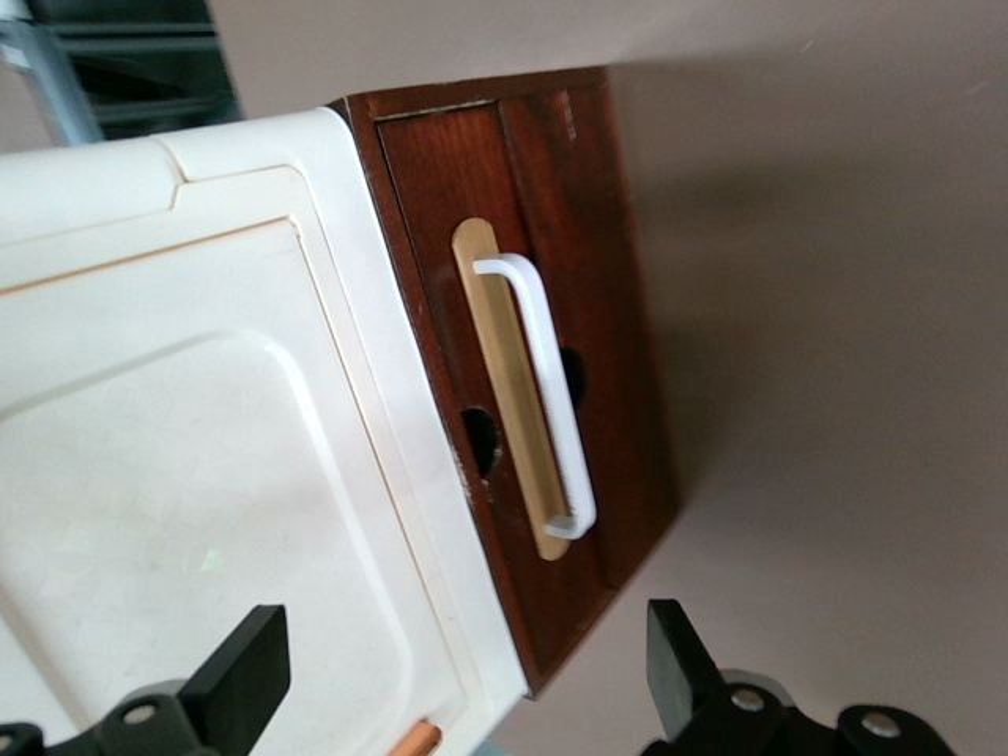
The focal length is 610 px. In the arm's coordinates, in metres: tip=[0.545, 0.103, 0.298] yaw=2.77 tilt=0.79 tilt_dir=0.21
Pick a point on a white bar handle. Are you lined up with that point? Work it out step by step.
White bar handle: at (555, 394)
Spot straight below the gripper: (814, 258)
Gap right in the image: about -0.072 m
Gap up in the image: about -0.043 m
Image right, in the arm's axes = (cos(yaw), sin(yaw)) = (cos(2.77), sin(2.77)) = (-0.932, 0.363)
Image up, in the arm's axes = (-sin(yaw), cos(yaw)) = (-0.363, -0.932)
Move = gap right * image right + gap up * image up = -0.072 * (-0.932, 0.363) + (-0.043) * (-0.363, -0.932) = (0.083, 0.014) m
New position = tip + move = (0.545, 0.103) + (0.083, 0.014) = (0.628, 0.117) m
Distance to move = sqrt(0.083^2 + 0.014^2) = 0.084 m
Lined up (within 0.02 m)? 0.084 >= 0.02, so no
